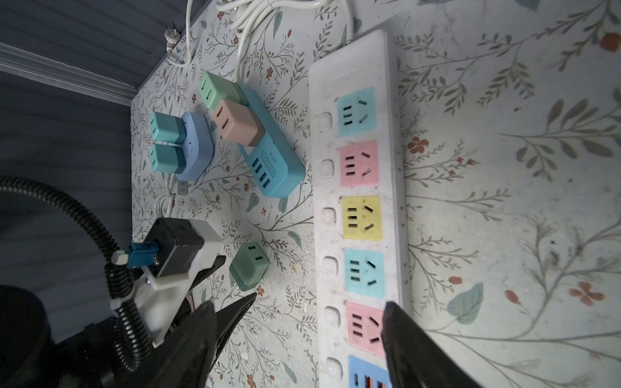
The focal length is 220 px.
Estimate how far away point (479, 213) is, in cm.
15.8
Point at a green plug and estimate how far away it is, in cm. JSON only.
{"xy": [251, 263], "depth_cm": 27.8}
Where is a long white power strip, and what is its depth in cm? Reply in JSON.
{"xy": [359, 196], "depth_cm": 18.4}
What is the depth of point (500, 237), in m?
0.15
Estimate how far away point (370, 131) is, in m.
0.18
